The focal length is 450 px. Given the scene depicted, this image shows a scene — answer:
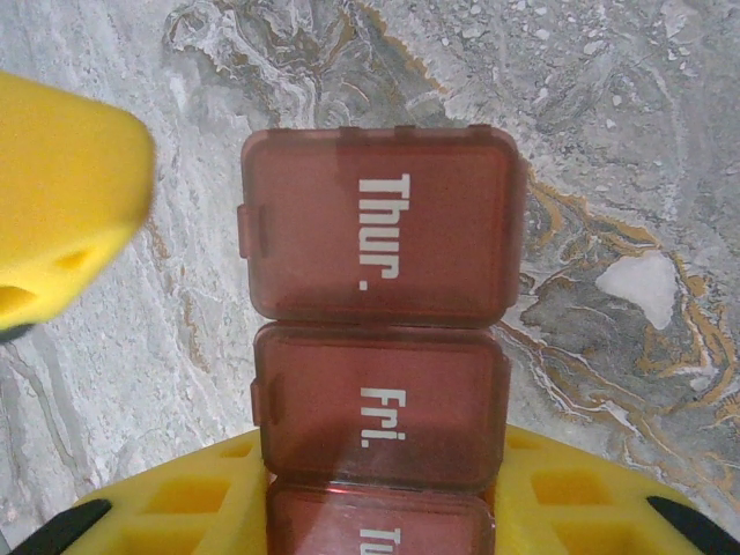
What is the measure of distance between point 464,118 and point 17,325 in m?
0.132

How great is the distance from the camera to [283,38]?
0.181 meters

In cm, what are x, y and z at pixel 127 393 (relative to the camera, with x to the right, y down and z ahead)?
(-11.4, 5.4, 20.9)

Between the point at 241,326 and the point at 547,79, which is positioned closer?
the point at 547,79

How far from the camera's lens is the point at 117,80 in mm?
222

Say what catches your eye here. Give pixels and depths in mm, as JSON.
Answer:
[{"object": "strip", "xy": [376, 312], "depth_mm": 66}]

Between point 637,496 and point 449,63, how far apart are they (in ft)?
0.451

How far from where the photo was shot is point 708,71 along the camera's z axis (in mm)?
122

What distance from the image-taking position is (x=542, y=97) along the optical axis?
0.457ft

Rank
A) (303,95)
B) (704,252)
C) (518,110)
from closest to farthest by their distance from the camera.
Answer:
(704,252) → (518,110) → (303,95)

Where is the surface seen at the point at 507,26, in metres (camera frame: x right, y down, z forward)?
(0.044, -0.082, 0.145)

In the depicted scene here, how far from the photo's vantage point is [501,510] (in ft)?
0.214

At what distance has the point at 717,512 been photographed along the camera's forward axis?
117 millimetres

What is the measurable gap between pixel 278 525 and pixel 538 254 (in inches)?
4.08

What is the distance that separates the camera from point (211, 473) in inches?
2.83

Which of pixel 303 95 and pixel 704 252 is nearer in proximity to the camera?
pixel 704 252

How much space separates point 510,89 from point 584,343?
82mm

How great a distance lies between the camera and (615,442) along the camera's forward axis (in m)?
0.127
